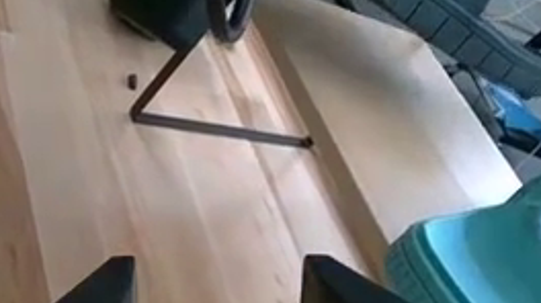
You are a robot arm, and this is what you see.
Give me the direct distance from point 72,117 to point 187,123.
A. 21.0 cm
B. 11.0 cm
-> B
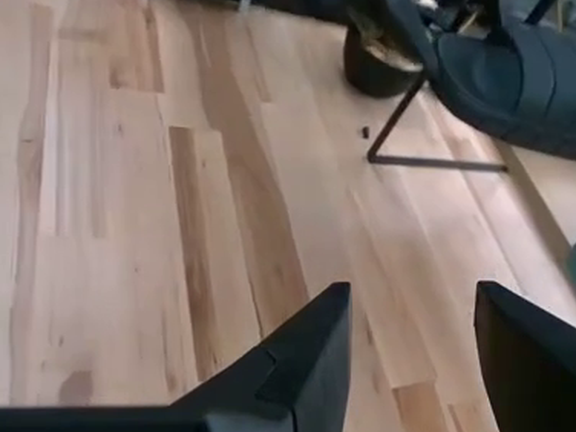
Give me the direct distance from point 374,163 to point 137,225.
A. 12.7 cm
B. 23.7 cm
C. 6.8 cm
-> B
